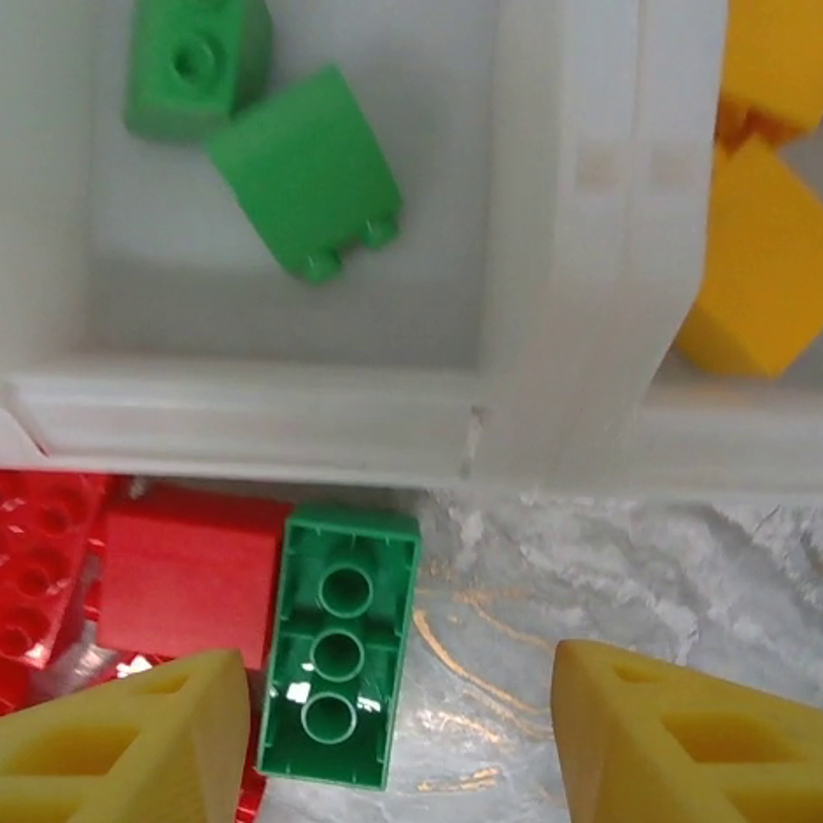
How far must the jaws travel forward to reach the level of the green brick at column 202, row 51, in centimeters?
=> 9.0 centimeters more.
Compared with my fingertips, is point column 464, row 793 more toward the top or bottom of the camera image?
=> Point column 464, row 793 is closer to the bottom edge than the fingertips.
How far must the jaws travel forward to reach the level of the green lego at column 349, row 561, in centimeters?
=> 5.8 centimeters more.
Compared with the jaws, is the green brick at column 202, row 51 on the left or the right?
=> Easy: left.
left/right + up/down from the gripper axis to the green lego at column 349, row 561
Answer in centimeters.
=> You'd move 1.1 centimeters left and 2.4 centimeters down.
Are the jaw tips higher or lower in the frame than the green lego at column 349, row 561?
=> In the frame, the jaw tips appear lower than the green lego at column 349, row 561.
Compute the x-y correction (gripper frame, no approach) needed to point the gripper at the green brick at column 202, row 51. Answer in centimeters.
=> You'd move 4.0 centimeters left and 8.1 centimeters up.
